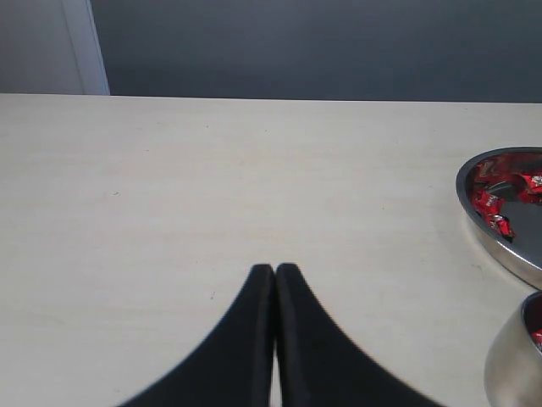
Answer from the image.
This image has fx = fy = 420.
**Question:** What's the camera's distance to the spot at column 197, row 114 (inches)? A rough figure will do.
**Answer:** 25

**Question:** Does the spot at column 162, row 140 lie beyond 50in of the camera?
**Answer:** no

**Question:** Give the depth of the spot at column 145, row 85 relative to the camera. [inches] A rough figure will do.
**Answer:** 36

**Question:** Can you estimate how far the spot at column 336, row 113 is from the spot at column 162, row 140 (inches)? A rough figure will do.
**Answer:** 11

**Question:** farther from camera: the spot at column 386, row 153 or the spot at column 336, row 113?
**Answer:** spot at column 336, row 113

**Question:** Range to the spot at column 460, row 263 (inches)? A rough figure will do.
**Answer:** 16

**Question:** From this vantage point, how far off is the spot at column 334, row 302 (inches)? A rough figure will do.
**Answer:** 14

